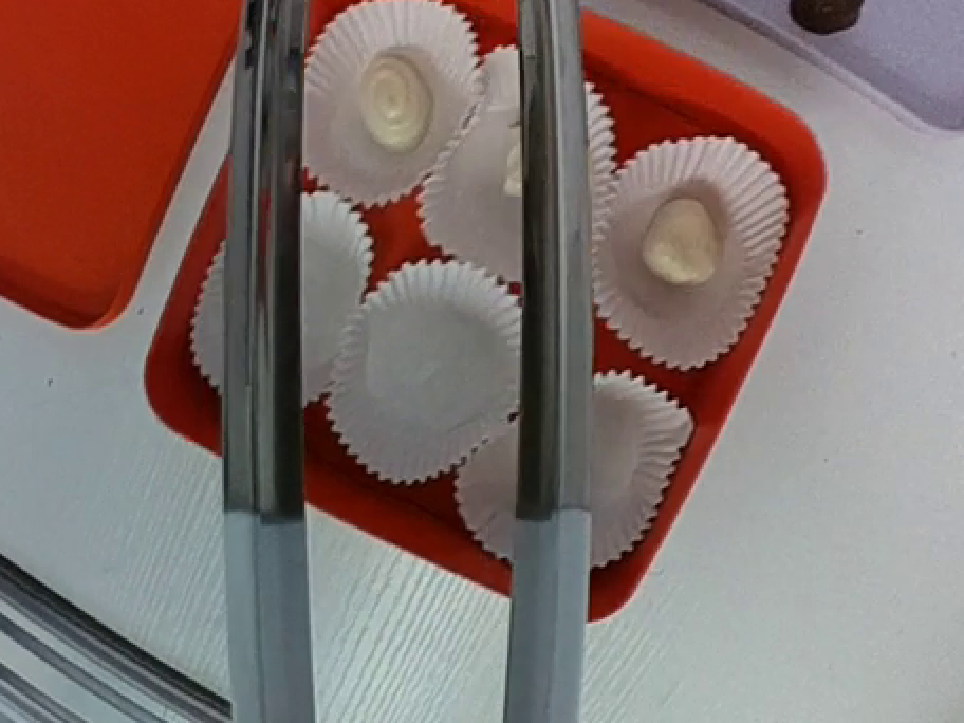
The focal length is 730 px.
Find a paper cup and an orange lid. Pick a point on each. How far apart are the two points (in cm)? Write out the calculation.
Paper cup: pixel (425, 373), depth ≈ 27.6 cm
Orange lid: pixel (77, 49), depth ≈ 28.5 cm
Gap across the image ≈ 22.4 cm
Depth gap = 28.5 − 27.6 = 0.9 cm
Total distance = √(gap across the image² + depth gap²) = √(22.4² + 0.9²) = 22.4 cm
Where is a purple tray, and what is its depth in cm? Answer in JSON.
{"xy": [927, 49], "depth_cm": 22.5}
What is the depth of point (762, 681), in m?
0.28
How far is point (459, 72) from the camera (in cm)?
24.1
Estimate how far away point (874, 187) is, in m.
0.24
